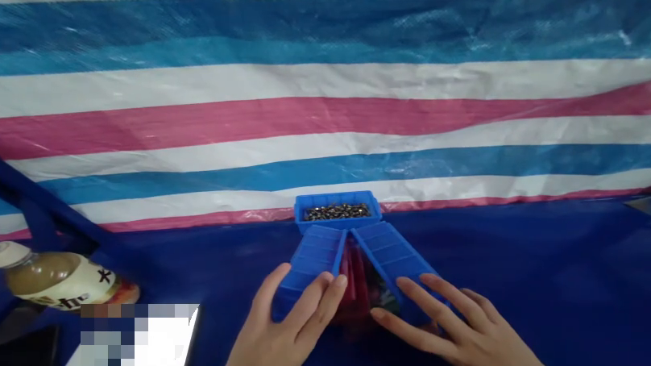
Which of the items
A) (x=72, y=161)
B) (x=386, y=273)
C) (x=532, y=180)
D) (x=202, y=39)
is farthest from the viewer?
(x=532, y=180)

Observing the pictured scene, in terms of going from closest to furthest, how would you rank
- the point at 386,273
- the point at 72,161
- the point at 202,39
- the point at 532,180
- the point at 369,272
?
1. the point at 386,273
2. the point at 369,272
3. the point at 202,39
4. the point at 72,161
5. the point at 532,180

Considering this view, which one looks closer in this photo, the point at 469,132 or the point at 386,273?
the point at 386,273

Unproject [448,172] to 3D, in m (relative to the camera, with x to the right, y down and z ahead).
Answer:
(0.238, -0.024, 0.501)

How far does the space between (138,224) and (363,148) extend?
1.500 feet

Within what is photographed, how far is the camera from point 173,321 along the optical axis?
0.424 metres

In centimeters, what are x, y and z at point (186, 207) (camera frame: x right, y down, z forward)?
(-26.1, 6.3, 46.6)

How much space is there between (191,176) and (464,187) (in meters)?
0.515

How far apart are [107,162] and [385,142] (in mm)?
437

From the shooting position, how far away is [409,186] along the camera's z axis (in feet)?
1.642

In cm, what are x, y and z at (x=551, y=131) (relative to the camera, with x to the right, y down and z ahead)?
(37.7, -11.1, 44.6)

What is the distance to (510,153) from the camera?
0.471 m

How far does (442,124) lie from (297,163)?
244mm

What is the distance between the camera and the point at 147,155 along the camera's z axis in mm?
384

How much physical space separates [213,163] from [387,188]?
0.325 metres

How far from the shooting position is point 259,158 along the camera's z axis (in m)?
0.429

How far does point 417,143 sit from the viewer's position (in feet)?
1.503

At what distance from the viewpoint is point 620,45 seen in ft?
1.056

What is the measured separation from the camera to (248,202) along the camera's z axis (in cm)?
49.0

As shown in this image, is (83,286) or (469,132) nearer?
(83,286)

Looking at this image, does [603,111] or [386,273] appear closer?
[386,273]

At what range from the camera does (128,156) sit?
0.380m

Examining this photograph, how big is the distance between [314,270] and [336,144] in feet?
0.919
